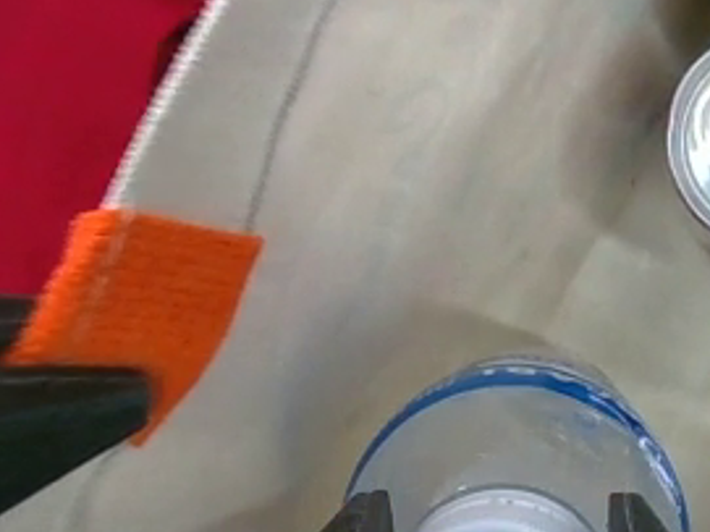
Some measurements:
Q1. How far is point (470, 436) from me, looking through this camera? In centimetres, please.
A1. Point (470, 436) sits about 17.0 cm away.

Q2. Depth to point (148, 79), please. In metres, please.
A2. 0.385 m.

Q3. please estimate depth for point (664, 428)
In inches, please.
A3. Point (664, 428) sits about 14.3 in away.

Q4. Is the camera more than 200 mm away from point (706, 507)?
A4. Yes.

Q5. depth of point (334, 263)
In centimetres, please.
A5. Close to 18.4 cm.

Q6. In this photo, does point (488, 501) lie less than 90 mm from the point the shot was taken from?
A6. No.

